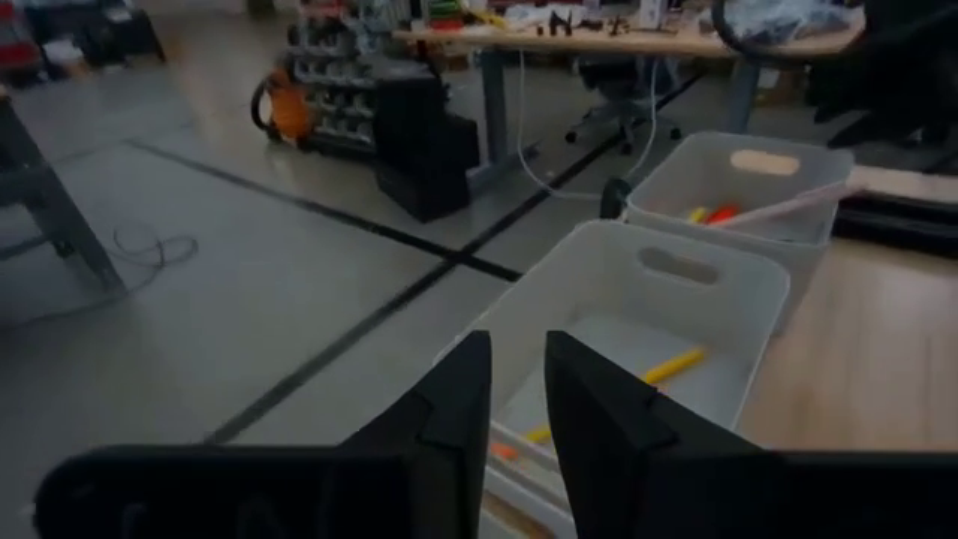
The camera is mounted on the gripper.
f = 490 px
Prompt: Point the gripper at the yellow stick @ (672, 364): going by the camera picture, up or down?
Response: down

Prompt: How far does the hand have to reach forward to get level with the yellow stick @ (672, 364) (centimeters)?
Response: 19.1

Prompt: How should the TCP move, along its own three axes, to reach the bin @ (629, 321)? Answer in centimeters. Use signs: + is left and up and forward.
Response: [-10.3, -10.7, 24.3]

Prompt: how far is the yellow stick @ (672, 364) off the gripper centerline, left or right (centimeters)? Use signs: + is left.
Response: -11.8

